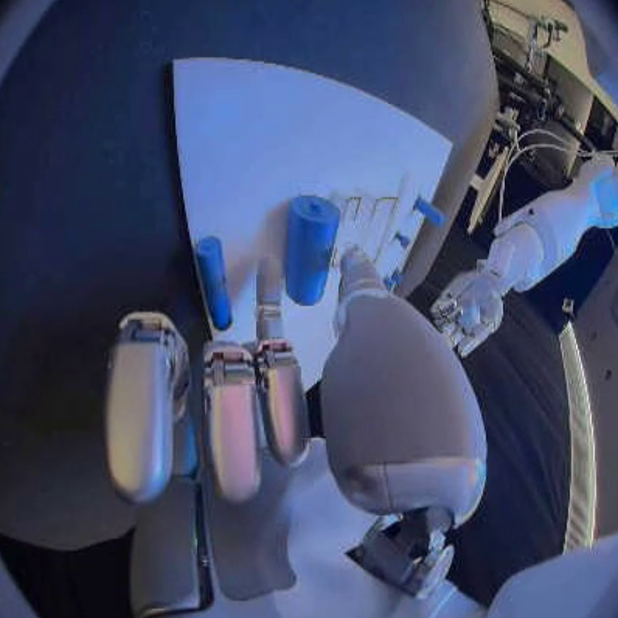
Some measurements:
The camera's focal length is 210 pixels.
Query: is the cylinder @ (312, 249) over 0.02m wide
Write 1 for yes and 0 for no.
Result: 1
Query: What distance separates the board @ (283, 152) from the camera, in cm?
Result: approximately 10.6cm
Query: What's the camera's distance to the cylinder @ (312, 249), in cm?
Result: approximately 12.6cm
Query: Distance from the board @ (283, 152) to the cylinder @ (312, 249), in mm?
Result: approximately 50mm
